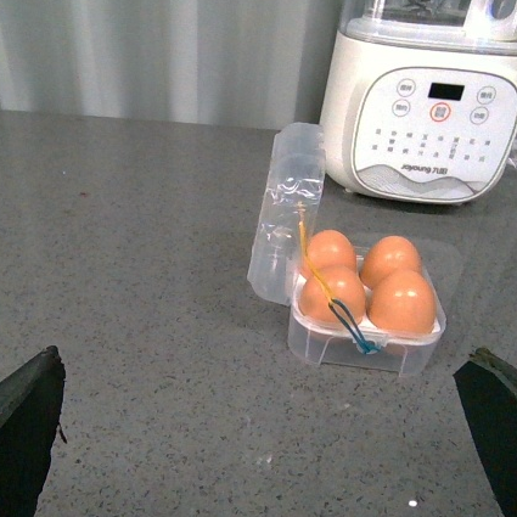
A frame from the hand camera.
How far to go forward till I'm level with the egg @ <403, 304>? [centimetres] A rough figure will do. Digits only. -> 17
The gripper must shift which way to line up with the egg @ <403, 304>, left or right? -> right
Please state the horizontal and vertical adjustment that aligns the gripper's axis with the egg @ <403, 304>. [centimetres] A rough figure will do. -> 11 right; 11 down
